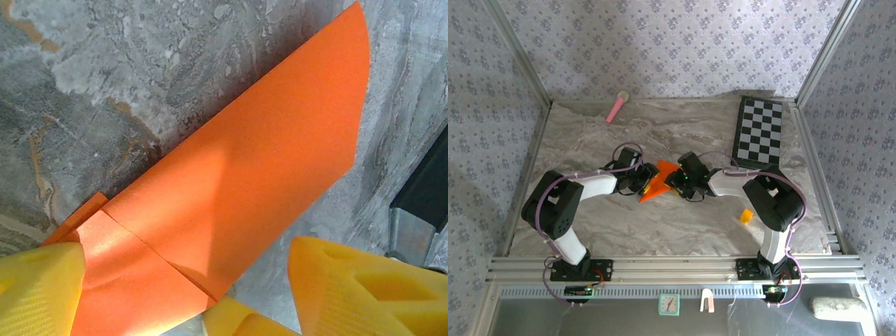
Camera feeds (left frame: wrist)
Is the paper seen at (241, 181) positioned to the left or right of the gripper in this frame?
Measured against the claw, the paper seen at (241, 181) lies right.
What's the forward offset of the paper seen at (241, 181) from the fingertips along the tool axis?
The forward offset of the paper seen at (241, 181) from the gripper's fingertips along the gripper's pointing direction is 3.2 centimeters.
